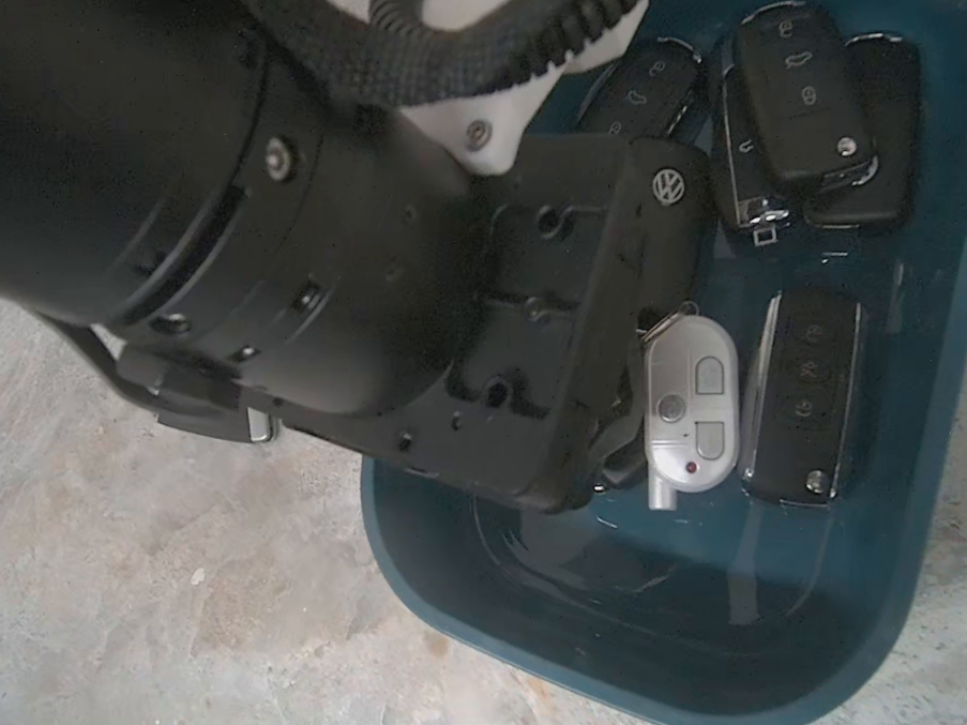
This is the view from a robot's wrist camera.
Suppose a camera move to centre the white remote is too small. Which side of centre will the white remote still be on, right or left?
Right.
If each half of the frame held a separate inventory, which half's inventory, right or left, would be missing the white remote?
Left.
